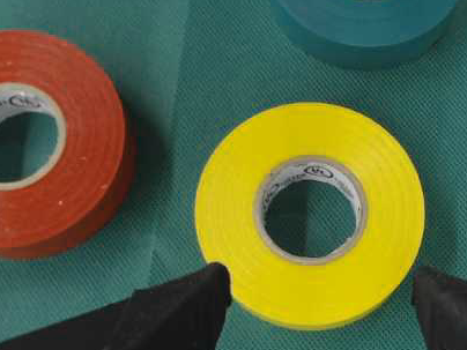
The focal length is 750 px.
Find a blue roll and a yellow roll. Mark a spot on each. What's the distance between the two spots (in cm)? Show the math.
Blue roll: pixel (350, 28), depth ≈ 25.5 cm
Yellow roll: pixel (296, 142), depth ≈ 24.5 cm
Difference across the image ≈ 4.4 cm
Depth difference = 25.5 - 24.5 = 1.0 cm
Total distance = √(difference across the image² + depth difference²) = √(4.4² + 1.0²) = 4.5 cm
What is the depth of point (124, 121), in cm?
24.4
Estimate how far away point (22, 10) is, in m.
0.27
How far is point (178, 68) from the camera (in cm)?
26.8
